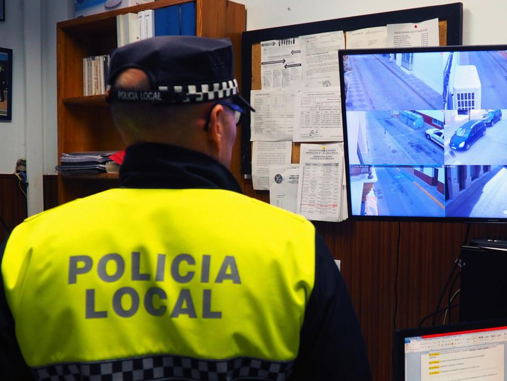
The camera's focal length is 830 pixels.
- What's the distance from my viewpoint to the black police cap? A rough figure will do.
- 5 feet.
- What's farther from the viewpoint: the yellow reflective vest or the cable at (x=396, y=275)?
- The cable.
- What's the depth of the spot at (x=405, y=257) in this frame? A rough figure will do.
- 8 feet.
